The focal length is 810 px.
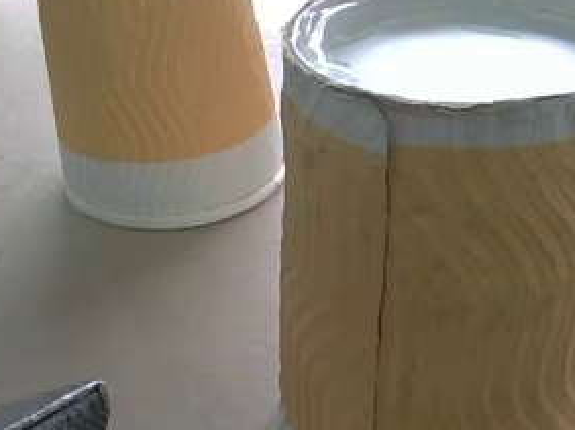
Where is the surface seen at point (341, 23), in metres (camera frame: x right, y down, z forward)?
(0.008, -0.028, 0.122)

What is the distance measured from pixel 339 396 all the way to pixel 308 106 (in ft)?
0.143

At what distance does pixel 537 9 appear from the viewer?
0.407ft

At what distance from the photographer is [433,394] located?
0.362 feet

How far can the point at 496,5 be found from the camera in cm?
12.7

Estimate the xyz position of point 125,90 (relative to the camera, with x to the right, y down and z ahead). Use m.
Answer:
(-0.041, -0.031, 0.212)

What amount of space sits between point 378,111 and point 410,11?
37mm

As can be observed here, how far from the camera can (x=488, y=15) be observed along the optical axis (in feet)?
0.411

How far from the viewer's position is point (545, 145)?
0.094 metres

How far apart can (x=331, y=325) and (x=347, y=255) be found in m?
0.013

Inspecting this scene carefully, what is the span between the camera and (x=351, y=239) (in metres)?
0.107

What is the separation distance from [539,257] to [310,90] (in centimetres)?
3.6

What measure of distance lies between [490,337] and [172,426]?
0.083 meters

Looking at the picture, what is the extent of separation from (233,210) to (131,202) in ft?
0.093

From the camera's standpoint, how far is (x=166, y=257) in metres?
0.217

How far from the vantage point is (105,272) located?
8.40 inches

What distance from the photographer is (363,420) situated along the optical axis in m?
0.118

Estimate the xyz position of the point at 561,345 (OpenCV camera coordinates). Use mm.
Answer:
(37, 18, 107)
